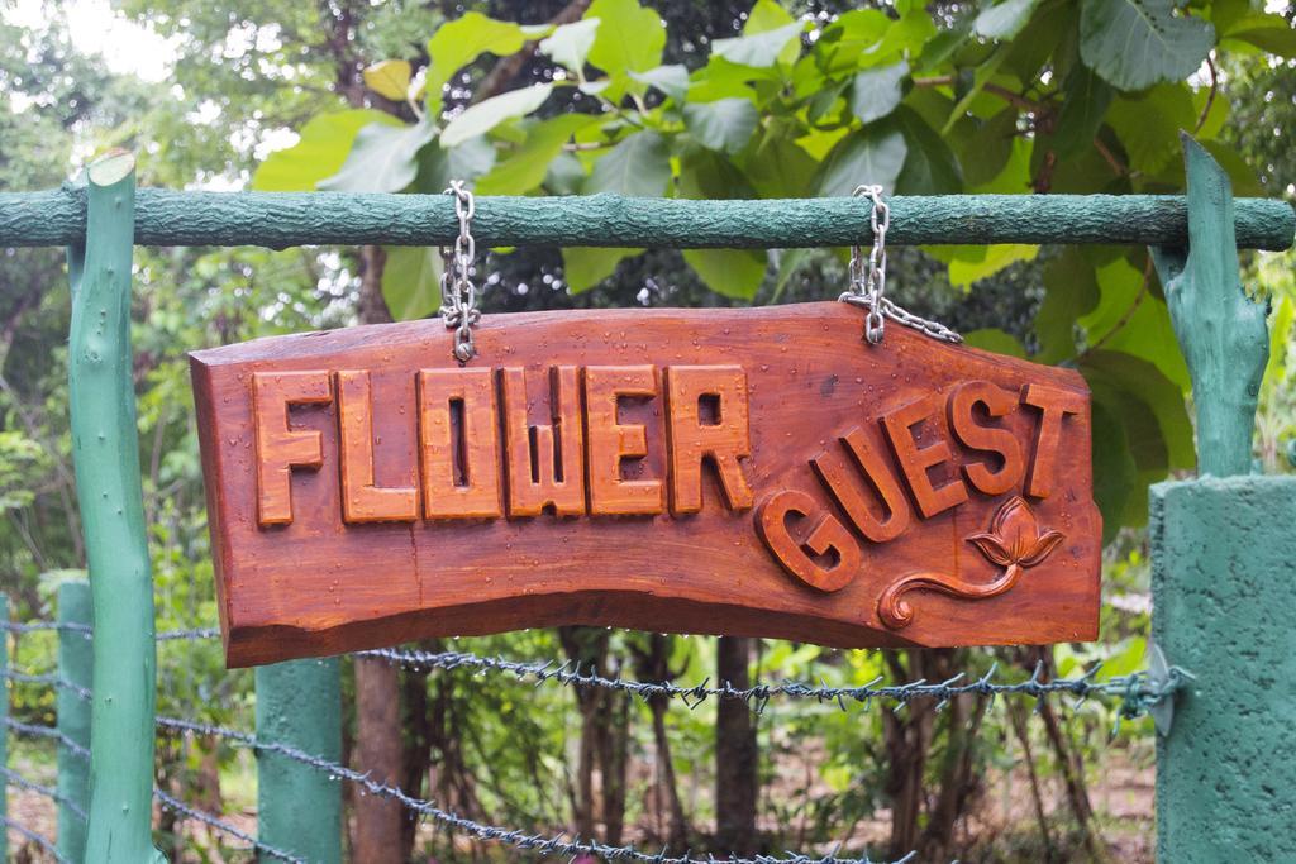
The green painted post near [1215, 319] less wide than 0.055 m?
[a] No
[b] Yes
a
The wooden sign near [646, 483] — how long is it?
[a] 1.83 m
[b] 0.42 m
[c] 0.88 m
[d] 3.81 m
c
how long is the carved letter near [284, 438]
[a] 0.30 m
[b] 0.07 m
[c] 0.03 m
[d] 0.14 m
d
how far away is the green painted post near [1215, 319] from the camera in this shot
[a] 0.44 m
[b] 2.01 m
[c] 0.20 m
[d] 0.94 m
b
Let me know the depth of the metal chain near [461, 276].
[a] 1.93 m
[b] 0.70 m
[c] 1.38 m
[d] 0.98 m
a
